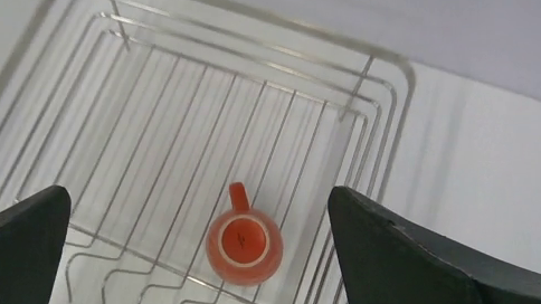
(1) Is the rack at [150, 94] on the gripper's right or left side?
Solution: For the rack at [150, 94], it's left.
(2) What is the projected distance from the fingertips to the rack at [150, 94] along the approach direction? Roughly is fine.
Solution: 10 in forward.
